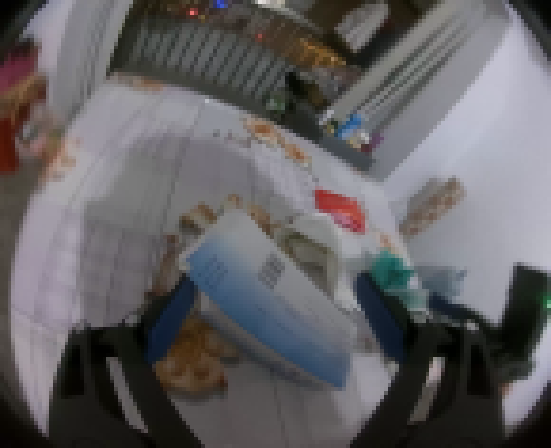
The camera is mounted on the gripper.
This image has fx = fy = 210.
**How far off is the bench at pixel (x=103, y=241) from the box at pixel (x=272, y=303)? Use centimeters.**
approximately 14.9 cm

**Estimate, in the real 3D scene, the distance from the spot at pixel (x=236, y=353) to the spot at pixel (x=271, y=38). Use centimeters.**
approximately 243.5 cm

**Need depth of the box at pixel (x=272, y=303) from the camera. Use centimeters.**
approximately 13.9 cm

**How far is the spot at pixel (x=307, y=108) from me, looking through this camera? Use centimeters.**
approximately 117.8 cm

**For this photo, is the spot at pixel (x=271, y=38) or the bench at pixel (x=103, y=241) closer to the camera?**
the bench at pixel (x=103, y=241)

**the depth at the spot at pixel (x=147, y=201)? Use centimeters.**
approximately 18.3 cm

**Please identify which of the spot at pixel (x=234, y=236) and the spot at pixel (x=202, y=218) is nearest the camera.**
the spot at pixel (x=234, y=236)

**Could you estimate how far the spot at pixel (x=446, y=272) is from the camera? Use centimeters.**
approximately 116.3 cm

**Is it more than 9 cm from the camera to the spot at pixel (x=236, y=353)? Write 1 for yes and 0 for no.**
1

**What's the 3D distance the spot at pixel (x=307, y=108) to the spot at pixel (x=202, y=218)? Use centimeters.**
approximately 121.6 cm

